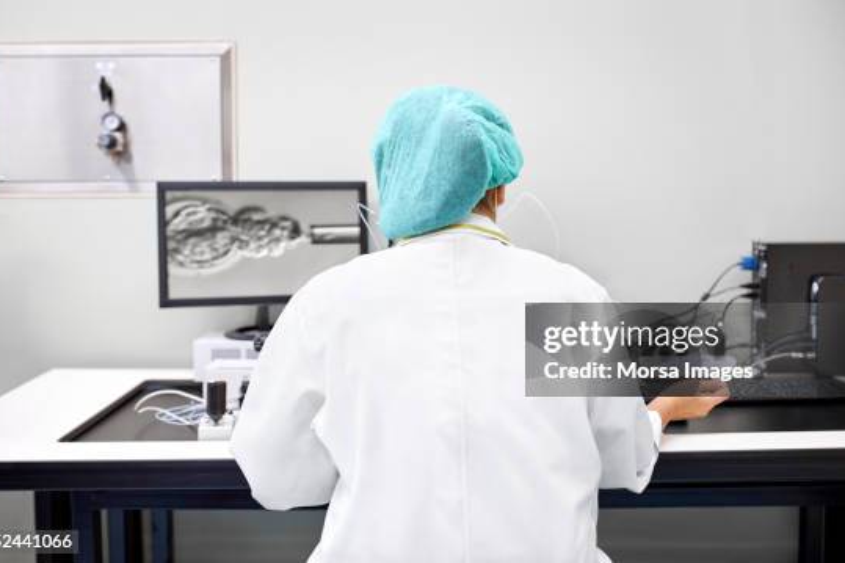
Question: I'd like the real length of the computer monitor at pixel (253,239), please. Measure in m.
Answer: 0.51m.

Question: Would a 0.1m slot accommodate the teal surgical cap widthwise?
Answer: No.

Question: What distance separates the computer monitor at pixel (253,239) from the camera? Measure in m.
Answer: 2.21m.

